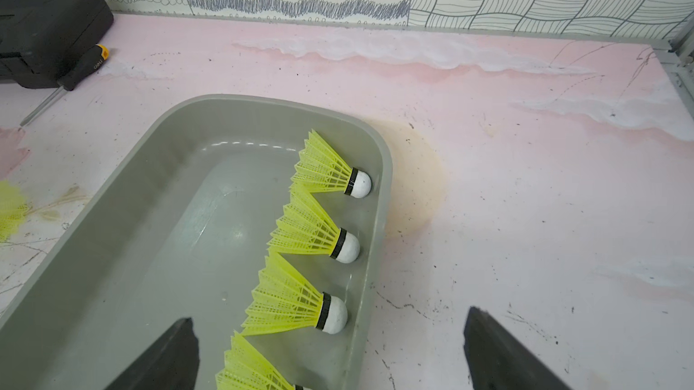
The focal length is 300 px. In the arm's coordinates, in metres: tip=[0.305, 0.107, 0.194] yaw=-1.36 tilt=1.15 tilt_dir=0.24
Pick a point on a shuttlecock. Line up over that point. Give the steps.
Shuttlecock: pixel (325, 173)
Going straight down, the gripper lands at: (343, 377)
Gap right in the image ≈ -0.014 m
Gap up in the image ≈ 0.157 m
Image right, in the arm's axes = (cos(yaw), sin(yaw)) = (cos(-1.36), sin(-1.36)) = (0.209, -0.978)
Image up, in the arm's axes = (-sin(yaw), cos(yaw)) = (0.978, 0.209)
Move = gap right × image right + gap up × image up = -0.014 × (0.209, -0.978) + 0.157 × (0.978, 0.209) = (0.151, 0.047) m
Goal = tip + move = (0.305, 0.107) + (0.151, 0.047) = (0.456, 0.154) m
Distance to move = √(0.151² + 0.047²) = 0.158 m
Lined up to begin with (within 0.02 m)? 0.158 ≥ 0.02, so no
